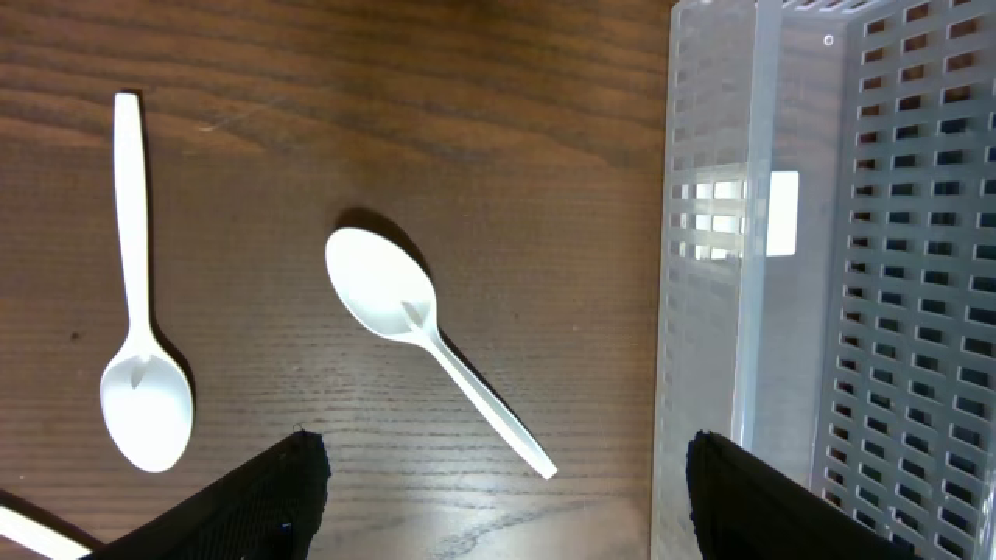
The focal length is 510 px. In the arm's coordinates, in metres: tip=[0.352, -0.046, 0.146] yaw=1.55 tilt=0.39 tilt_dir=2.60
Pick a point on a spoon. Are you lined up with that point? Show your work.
Spoon: at (382, 282)
Spot straight below the gripper: (436, 312)
Error right in the picture ≈ -0.025 m
Error up in the picture ≈ 0.015 m
Picture right, in the arm's axes = (cos(yaw), sin(yaw)) = (cos(1.55), sin(1.55)) = (0.021, 1.000)
Picture up, in the arm's axes = (-sin(yaw), cos(yaw)) = (-1.000, 0.021)
Move = error right × picture right + error up × picture up = -0.025 × (0.021, 1.000) + 0.015 × (-1.000, 0.021) = (-0.016, -0.025) m
New position = tip + move = (0.352, -0.046) + (-0.016, -0.025) = (0.336, -0.071) m
Distance to move = √((-0.016)² + (-0.025)²) = 0.030 m
Lined up (within 0.02 m)? 0.030 ≥ 0.02, so no
